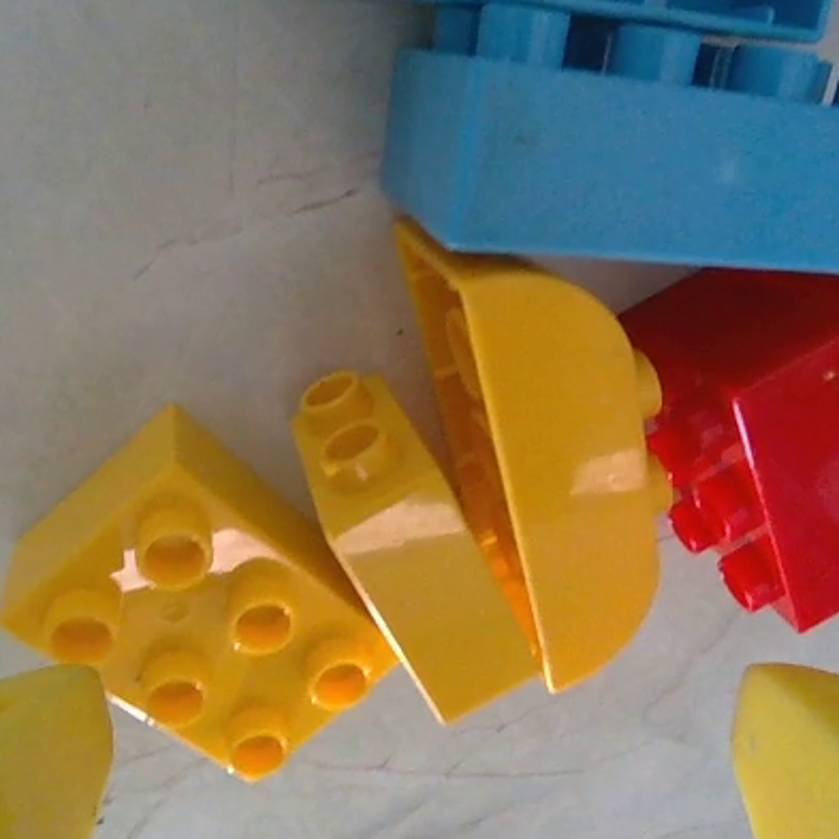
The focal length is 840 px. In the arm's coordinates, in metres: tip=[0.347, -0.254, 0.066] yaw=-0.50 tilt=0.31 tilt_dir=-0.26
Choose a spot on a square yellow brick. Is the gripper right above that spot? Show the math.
Square yellow brick: pixel (195, 624)
Going straight down, the gripper lands at: (386, 629)
Gap right in the picture ≈ -0.024 m
Gap up in the picture ≈ -0.005 m
Picture right, in the arm's axes = (cos(yaw), sin(yaw)) = (cos(-0.50), sin(-0.50)) = (0.878, -0.479)
Picture up, in the arm's axes = (-sin(yaw), cos(yaw)) = (0.479, 0.878)
Move = gap right × picture right + gap up × picture up = -0.024 × (0.878, -0.479) + (-0.005) × (0.479, 0.878) = (-0.023, 0.007) m
New position = tip + move = (0.347, -0.254) + (-0.023, 0.007) = (0.324, -0.247) m
Length of the move = √((-0.023)² + 0.007²) = 0.024 m
Lined up (within 0.02 m)? 0.024 ≥ 0.02, so no
